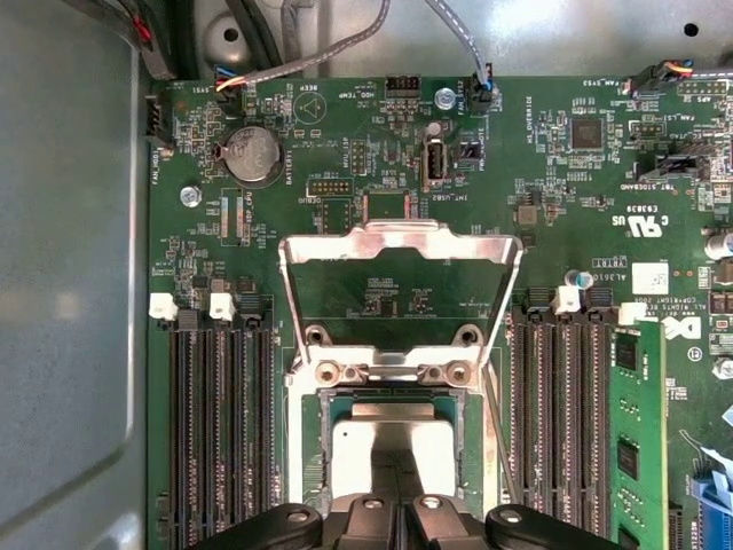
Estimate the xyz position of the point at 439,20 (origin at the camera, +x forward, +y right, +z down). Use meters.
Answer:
(0.182, 0.029, -0.106)

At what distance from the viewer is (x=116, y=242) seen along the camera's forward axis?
0.504ft

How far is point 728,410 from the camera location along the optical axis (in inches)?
6.40

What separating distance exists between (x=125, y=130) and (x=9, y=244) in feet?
0.219

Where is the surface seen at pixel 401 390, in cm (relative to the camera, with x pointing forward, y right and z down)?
(16.1, 1.2, 3.9)

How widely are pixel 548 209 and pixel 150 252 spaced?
14.8 cm

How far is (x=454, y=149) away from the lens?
163 mm

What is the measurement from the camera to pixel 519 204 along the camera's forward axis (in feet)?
0.544

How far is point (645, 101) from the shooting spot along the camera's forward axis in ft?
0.542

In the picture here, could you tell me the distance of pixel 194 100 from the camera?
0.169 meters

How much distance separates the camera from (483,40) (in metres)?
0.182

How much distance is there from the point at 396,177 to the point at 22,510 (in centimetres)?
14.7

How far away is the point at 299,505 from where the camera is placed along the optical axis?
0.101 meters

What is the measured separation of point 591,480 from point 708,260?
0.090 meters

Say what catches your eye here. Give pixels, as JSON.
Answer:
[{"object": "cpu cover", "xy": [401, 246]}]
